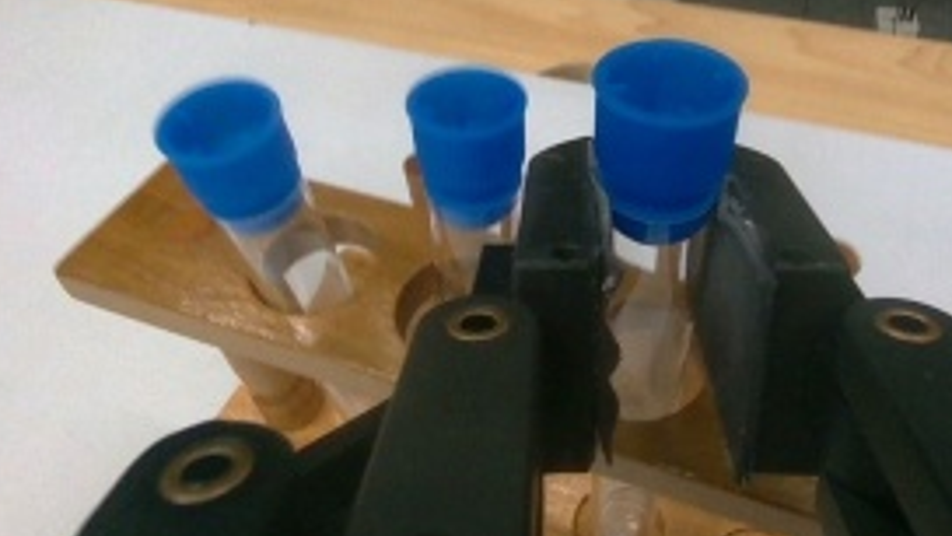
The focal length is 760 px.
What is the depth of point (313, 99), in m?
0.306
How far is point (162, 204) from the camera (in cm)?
14.8
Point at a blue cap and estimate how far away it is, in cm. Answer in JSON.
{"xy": [467, 103], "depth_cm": 10.4}
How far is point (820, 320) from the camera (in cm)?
7.2
